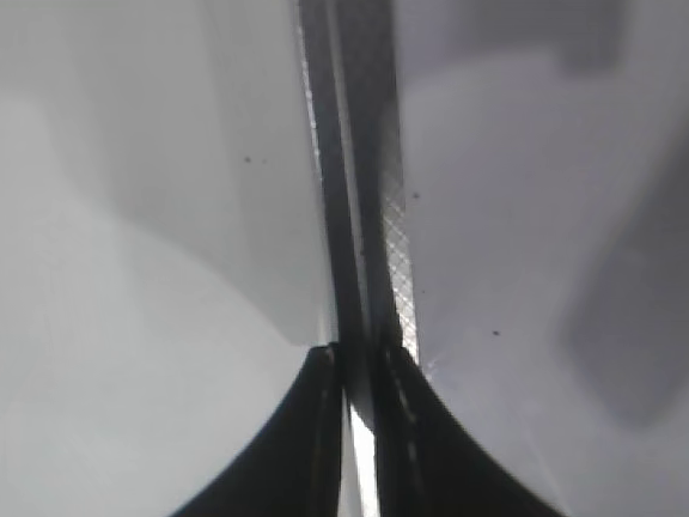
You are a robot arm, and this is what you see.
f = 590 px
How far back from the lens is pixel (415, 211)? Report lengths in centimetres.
12
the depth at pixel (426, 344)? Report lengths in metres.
0.13
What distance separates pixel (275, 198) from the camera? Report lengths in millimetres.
124
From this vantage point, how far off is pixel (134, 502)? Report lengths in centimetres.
15
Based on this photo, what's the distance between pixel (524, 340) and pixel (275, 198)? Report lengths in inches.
3
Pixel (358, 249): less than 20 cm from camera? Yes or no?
Yes
